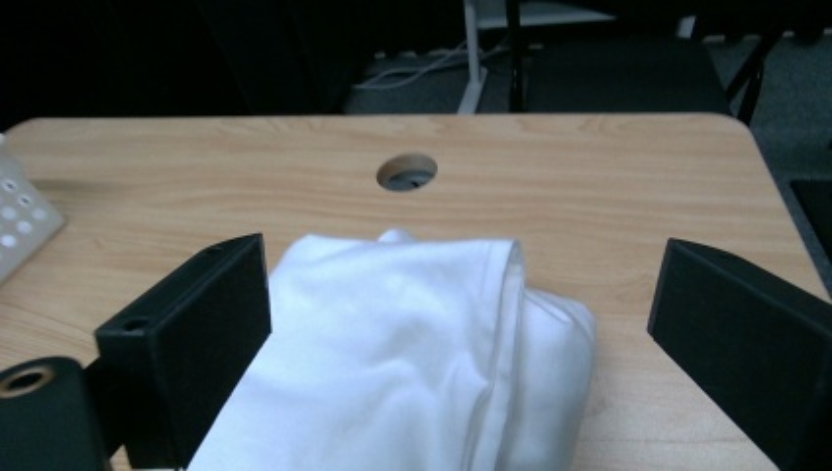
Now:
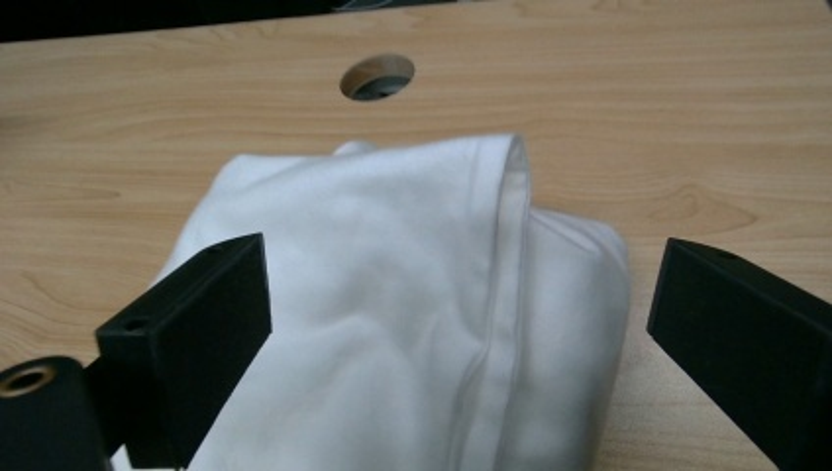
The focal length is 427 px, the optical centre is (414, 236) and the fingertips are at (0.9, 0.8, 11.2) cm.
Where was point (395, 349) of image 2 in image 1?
[424, 386]
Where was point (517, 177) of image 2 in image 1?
[515, 268]
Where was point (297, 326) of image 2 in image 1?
[353, 367]
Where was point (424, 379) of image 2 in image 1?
[446, 407]
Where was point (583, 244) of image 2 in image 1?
[561, 317]
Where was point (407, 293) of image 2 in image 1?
[435, 345]
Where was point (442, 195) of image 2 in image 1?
[463, 277]
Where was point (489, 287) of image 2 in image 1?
[494, 344]
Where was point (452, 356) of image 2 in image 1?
[467, 390]
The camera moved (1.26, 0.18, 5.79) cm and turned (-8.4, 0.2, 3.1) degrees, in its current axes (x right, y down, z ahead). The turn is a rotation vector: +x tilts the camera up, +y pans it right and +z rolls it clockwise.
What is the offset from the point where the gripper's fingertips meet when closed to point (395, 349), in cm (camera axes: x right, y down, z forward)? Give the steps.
Match in image 1: (424, 386)
Lens distortion: small
Corrected for the turn = (424, 386) rotated by (8.4, -0.2, -3.1) degrees = (428, 318)
Disparity in x = 428 - 395 = 33 px
Pixels from centre = 428 - 414 = 14 px
Depth = (focal length · move right - pixels from centre · move ahead) / disparity = (427 · 1.26 - 14 · 5.79) / 33 = (538.02 - 81.06) / 33 = 456.96 / 33 = 13.8 cm
Right of the camera = (x - centre x) · depth / focal length = (395 - 414) · 13.8 / 427 = -0.6 cm
Down from the camera = (y - centre y) · depth / focal length = (349 - 236) · 13.8 / 427 = 3.7 cm
From the fingertips = (right, down, depth) - fingertips = (-0.6, 3.7, 13.8) - (0.9, 0.8, 11.2) = (-1.5, 2.9, 2.6) cm
Would the fingertips close on that exact spot? no
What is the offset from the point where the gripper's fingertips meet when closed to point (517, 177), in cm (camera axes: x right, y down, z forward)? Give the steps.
Match in image 1: (515, 268)
Lens distortion: small
Corrected for the turn = (515, 268) rotated by (8.4, -0.2, -3.1) degrees = (513, 200)
Disparity in y = 200 - 177 = 23 px
Pixels from centre = 200 - 236 = -36 px
Depth = (focal length · move down - pixels from centre · move ahead) / disparity = (427 · 0.18 - (-36) · 5.79) / 23 = (76.86 - (-208.44)) / 23 = 285.3 / 23 = 12.4 cm
Right of the camera = (x - centre x) · depth / focal length = (517 - 414) · 12.4 / 427 = 3.0 cm
Down from the camera = (y - centre y) · depth / focal length = (177 - 236) · 12.4 / 427 = -1.7 cm
From the fingertips = (right, down, depth) - fingertips = (3.0, -1.7, 12.4) - (0.9, 0.8, 11.2) = (2.1, -2.5, 1.2) cm
Would the fingertips close on that exact spot? no
